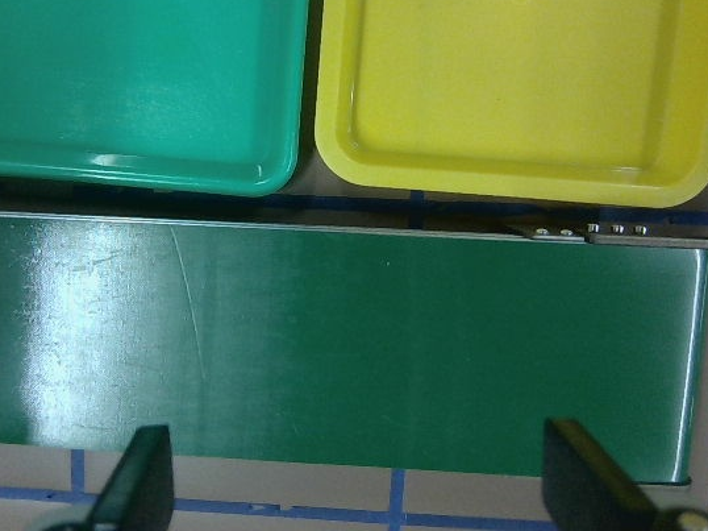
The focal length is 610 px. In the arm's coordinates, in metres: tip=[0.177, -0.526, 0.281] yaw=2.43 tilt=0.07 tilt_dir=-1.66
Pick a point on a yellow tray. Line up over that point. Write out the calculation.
Yellow tray: pixel (520, 49)
Where the gripper would land: (343, 289)
Offset right in the image ≈ 0.124 m
Offset up in the image ≈ 0.153 m
Image right, in the arm's axes = (cos(yaw), sin(yaw)) = (cos(2.43), sin(2.43)) = (-0.757, 0.653)
Image up, in the arm's axes = (-sin(yaw), cos(yaw)) = (-0.653, -0.757)
Move = offset right × image right + offset up × image up = 0.124 × (-0.757, 0.653) + 0.153 × (-0.653, -0.757) = (-0.194, -0.035) m
New position = tip + move = (0.177, -0.526) + (-0.194, -0.035) = (-0.017, -0.561) m
Distance to move = √((-0.194)² + (-0.035)²) = 0.197 m
Already lined up (within 0.02 m)? 0.197 ≥ 0.02, so no
